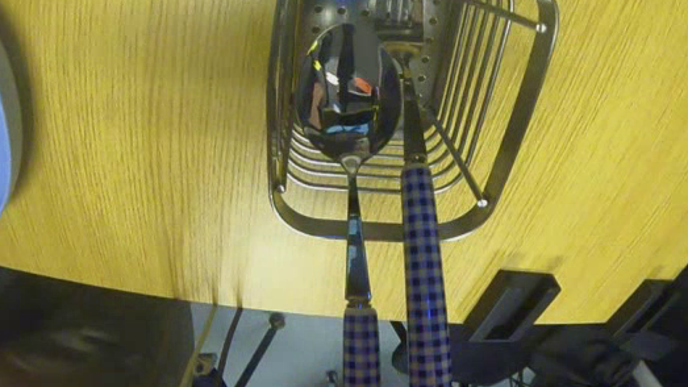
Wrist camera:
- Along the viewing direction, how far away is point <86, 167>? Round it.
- Approximately 0.24 m.
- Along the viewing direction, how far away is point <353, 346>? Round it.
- Approximately 0.12 m.
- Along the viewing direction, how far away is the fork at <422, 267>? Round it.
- Approximately 0.14 m.
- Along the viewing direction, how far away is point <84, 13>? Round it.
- Approximately 0.18 m.
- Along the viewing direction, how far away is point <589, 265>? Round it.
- Approximately 0.32 m.
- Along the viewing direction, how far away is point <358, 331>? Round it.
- Approximately 0.13 m.
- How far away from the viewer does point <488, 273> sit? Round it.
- Approximately 0.32 m.
